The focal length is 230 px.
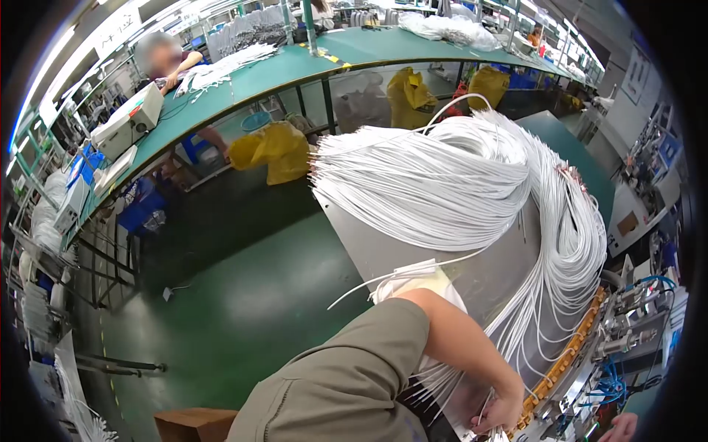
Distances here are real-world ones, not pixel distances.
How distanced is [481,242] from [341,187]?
1.001 feet

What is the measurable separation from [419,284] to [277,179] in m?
1.339

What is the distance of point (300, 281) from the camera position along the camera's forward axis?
45.66 inches

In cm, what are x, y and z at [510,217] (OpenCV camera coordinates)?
(33.9, -3.3, 39.0)

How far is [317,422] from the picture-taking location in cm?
11.8

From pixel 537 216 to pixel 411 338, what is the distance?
57.0 centimetres

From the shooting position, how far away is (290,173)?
1414 millimetres

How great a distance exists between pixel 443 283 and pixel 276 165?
4.417ft

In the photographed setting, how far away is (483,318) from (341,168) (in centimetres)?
41.4

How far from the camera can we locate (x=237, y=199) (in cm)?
159.7

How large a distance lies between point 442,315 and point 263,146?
3.599ft

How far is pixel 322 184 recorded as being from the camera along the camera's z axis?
0.475 meters

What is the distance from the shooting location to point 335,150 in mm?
470

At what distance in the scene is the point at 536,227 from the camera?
0.470 metres

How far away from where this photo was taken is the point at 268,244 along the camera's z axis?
52.01 inches

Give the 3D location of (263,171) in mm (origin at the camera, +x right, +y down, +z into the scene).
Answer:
(-636, -465, 1567)

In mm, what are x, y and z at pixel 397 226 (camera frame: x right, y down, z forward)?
(90, -14, 415)

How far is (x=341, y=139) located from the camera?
0.486 meters
